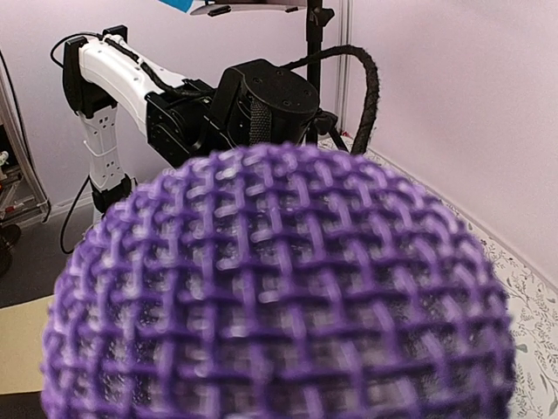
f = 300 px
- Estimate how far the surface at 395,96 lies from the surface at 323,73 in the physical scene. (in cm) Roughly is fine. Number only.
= 27
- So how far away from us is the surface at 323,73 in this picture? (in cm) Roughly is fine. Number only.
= 92
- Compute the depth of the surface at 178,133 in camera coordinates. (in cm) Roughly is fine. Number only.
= 24
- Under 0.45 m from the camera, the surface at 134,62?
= Yes
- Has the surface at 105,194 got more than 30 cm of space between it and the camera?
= Yes
